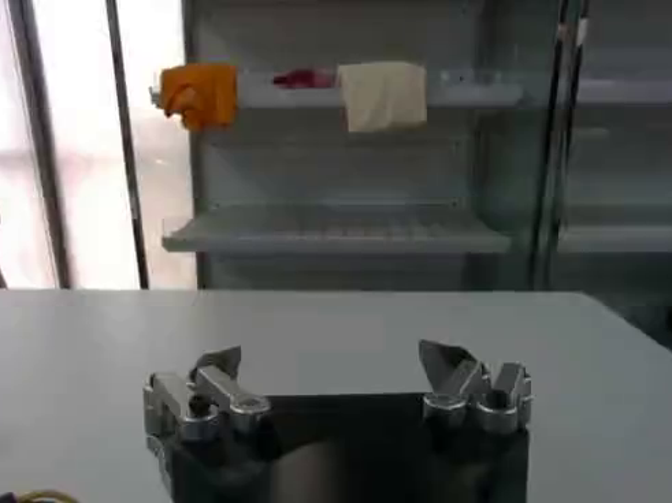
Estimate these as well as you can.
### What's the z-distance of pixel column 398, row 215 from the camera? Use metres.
1.40 m

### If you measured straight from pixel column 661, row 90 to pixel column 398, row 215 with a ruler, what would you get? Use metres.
0.71 m

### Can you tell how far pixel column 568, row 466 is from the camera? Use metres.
0.32 m

